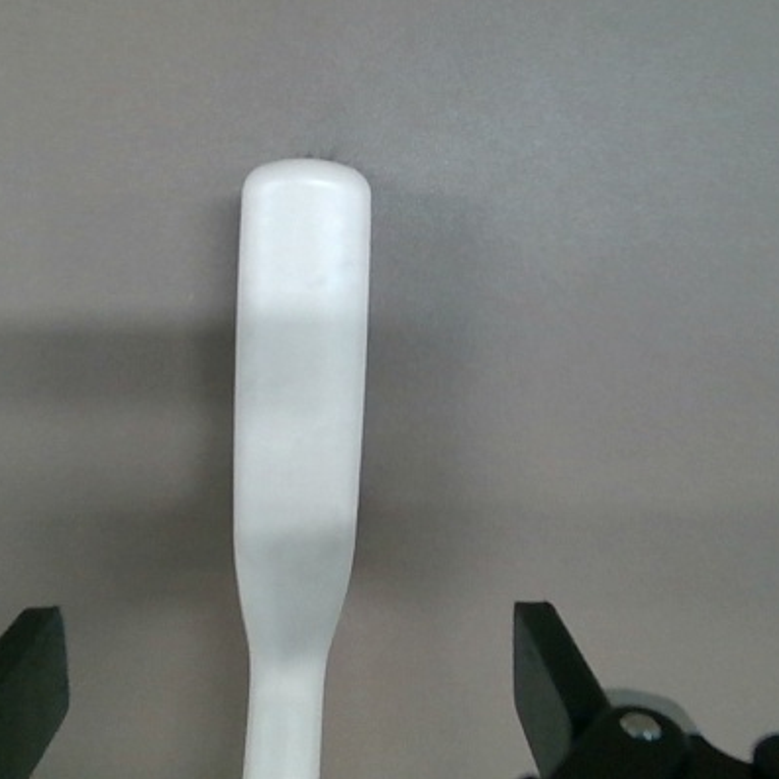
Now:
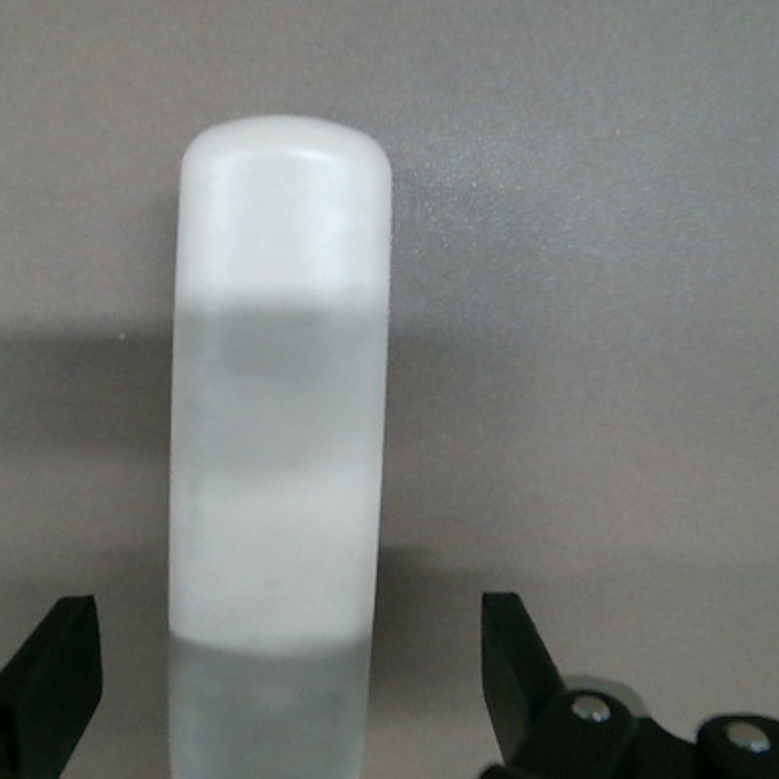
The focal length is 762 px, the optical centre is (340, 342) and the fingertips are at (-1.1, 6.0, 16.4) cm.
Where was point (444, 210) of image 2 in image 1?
[413, 210]
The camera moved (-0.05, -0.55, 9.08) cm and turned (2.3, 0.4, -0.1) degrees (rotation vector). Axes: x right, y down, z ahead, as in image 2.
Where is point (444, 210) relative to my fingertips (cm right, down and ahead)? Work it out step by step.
Match in image 1: (413, 210)
Lens distortion: small
Corrected for the turn = (413, 210) rotated by (-2.3, -0.4, 0.1) degrees = (407, 242)
Disparity in x = 407 − 444 = -37 px
Pixels from centre = 407 − 340 = 67 px
Depth = (focal length × move right − pixels from centre × move ahead) / disparity = (762 × (-0.05) − 67 × 9.08) / (-37) = (-38.1 − 608.36) / (-37) = -646.46 / (-37) = 17.5 cm
Right of the camera = (x − centre x) × depth / focal length = (444 − 340) × 17.5 / 762 = 2.4 cm
Down from the camera = (y − centre y) × depth / focal length = (210 − 342) × 17.5 / 762 = -3.0 cm
Offset = (right, down, depth) − fingertips = (2.4, -3.0, 17.5) − (-1.1, 6.0, 16.4) = (3.5, -9.0, 1.1) cm
Is that point where the fingertips would close? no
